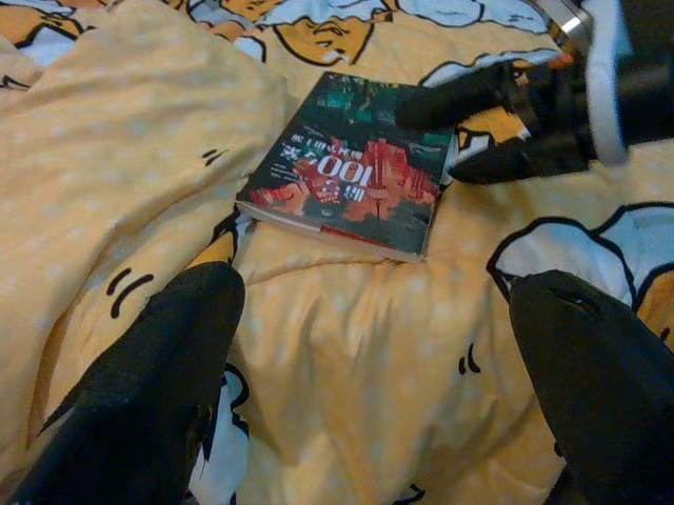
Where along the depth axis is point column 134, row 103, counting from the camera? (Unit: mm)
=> In this image, the depth of point column 134, row 103 is roughly 328 mm.
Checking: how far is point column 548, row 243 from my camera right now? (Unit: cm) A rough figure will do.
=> Point column 548, row 243 sits 29 cm from the camera.
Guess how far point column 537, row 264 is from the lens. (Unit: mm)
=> Measured from the camera, point column 537, row 264 is 287 mm away.
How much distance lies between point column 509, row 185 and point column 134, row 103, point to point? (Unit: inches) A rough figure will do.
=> Measured in 3D, the distance from point column 509, row 185 to point column 134, row 103 is 12 in.
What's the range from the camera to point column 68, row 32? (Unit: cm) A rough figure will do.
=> Seen from the camera, point column 68, row 32 lies at a depth of 43 cm.
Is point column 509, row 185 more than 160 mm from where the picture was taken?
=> yes
